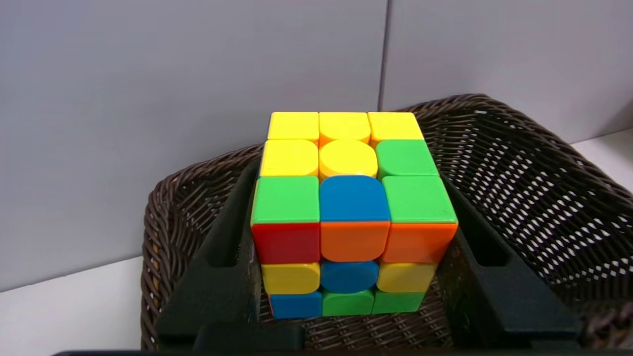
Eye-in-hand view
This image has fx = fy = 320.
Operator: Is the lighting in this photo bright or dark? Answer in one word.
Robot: Bright
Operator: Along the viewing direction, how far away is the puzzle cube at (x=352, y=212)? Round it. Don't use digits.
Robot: Nine centimetres.
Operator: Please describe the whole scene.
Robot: A gripper with dark fingers is holding a colourful puzzle cube with yellow, green, blue, red and orange pieces. Behind it is a dark brown woven basket on a white surface, in front of a pale wall or panel.
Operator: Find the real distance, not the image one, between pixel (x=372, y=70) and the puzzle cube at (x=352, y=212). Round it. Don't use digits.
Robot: Eighteen centimetres.
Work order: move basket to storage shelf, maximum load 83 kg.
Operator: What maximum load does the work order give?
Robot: 83 kg
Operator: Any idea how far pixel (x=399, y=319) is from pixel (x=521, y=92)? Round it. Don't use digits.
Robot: Twenty-four centimetres.
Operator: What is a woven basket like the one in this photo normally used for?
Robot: Holding or storing things
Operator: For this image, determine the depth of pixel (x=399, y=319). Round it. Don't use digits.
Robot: Twenty-four centimetres.
